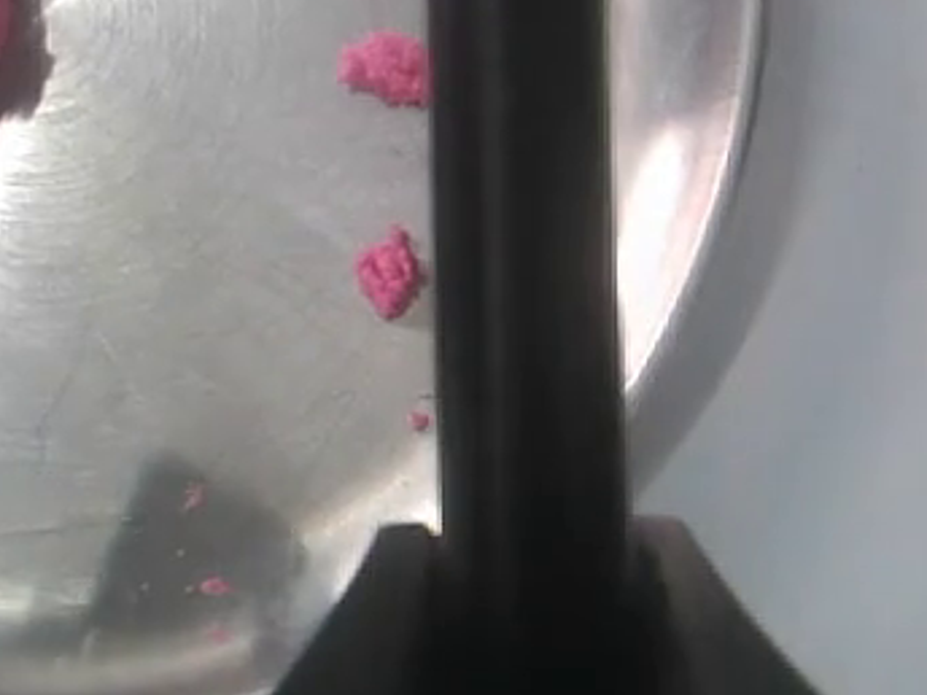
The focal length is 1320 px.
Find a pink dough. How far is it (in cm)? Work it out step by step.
Pixel: (386, 65)
Endpoints: (382, 30), (382, 98)
Span in the image = 98 - 30 = 68 px
Physical span ≈ 1.1 cm
Distance from the camera = focal length * physical span / span in the image = 1320 * 1.1 / 68 = 21.4 cm
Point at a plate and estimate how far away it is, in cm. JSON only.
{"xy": [63, 451], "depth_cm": 24.1}
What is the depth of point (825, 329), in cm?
22.2
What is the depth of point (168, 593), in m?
0.237
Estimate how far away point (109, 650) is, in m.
0.236
